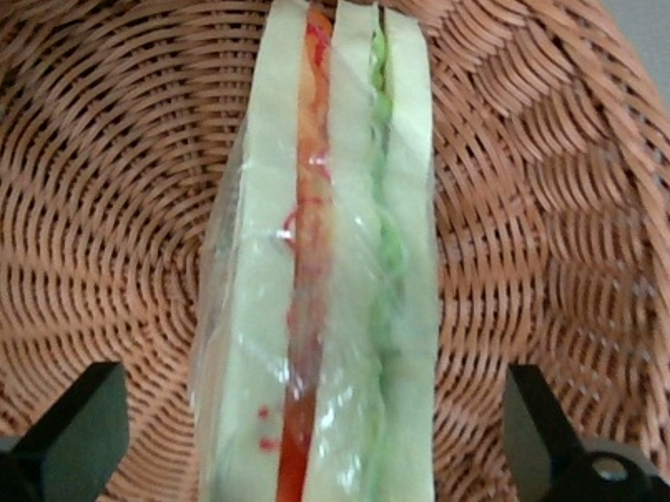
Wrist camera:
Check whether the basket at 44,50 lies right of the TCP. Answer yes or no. no
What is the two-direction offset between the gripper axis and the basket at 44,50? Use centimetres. left 9.8 / up 8.1
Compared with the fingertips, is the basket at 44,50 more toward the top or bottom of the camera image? top
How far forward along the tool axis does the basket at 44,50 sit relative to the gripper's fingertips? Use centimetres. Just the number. 7.0
